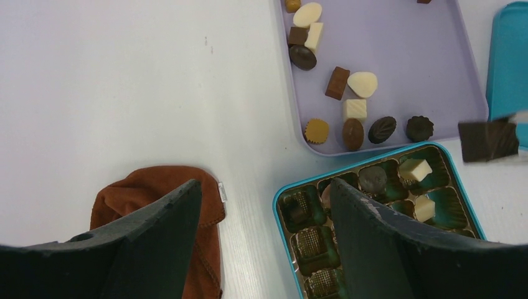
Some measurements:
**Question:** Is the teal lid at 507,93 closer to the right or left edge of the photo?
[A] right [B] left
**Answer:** A

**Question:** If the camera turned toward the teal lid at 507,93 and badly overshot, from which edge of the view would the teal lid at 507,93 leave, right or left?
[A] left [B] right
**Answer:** A

